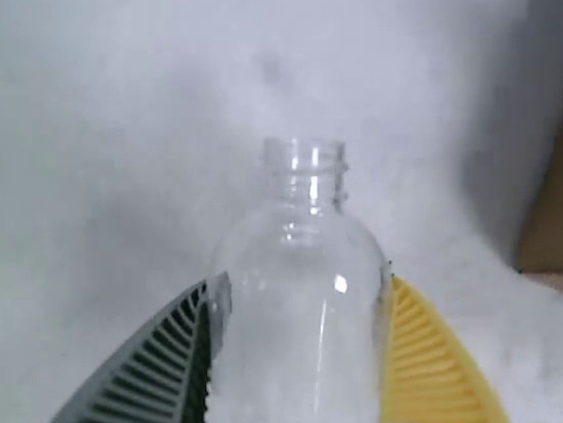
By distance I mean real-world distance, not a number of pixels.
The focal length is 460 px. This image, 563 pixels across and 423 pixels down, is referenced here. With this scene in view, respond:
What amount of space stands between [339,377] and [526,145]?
0.352 feet

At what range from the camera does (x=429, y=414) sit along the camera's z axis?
99mm

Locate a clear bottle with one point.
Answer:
[301, 331]

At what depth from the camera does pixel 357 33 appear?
0.538 ft

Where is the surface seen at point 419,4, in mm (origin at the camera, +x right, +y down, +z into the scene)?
(49, -74, 168)

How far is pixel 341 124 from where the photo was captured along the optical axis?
0.160m

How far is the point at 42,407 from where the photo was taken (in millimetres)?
141

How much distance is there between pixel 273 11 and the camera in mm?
161

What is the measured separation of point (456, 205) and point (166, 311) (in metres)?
0.102

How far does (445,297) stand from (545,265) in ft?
0.104

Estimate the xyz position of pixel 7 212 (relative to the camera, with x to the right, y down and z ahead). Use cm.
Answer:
(-8.5, 0.0, 14.6)

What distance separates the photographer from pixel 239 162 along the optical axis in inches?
6.09

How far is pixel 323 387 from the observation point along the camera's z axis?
0.408ft

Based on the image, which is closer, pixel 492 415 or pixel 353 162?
pixel 492 415

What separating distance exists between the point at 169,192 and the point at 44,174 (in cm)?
3.9

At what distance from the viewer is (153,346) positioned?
0.118 meters

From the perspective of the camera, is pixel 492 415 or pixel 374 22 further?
pixel 374 22
